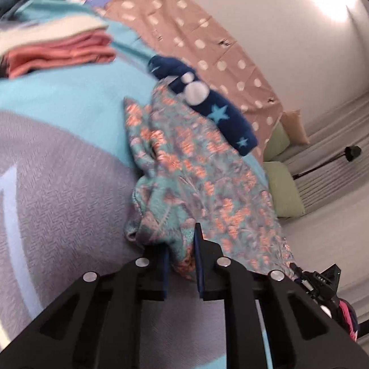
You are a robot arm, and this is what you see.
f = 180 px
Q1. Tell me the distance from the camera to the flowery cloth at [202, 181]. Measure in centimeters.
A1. 20.5 centimeters

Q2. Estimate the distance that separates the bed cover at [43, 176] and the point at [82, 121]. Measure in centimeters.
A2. 6.6 centimeters

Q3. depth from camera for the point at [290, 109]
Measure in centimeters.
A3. 133.4 centimeters

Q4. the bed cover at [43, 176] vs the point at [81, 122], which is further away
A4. the point at [81, 122]

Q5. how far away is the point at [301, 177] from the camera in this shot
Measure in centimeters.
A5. 135.2 centimeters

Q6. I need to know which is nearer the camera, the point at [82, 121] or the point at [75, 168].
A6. the point at [75, 168]

